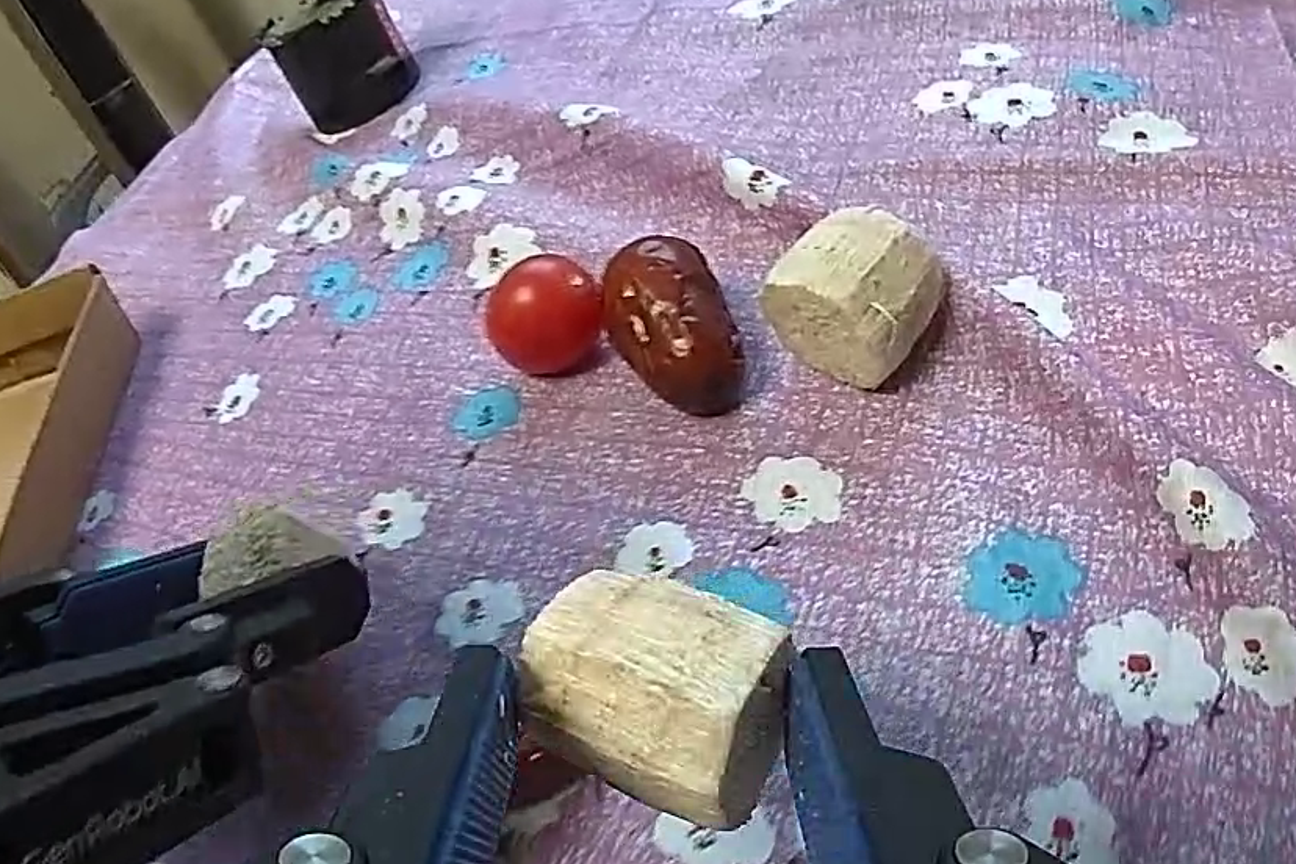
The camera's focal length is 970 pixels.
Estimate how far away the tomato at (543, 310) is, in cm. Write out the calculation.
Real span ≈ 3.1 cm
Edges: (543, 254), (543, 376)
Apparent span = 376 - 254 = 122 px
Distance from the camera = focal length × real span / apparent span = 970 × 3.1 / 122 = 24.6 cm
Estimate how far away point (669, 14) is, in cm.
37.3
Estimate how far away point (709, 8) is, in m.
0.369
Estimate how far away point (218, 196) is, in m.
0.402
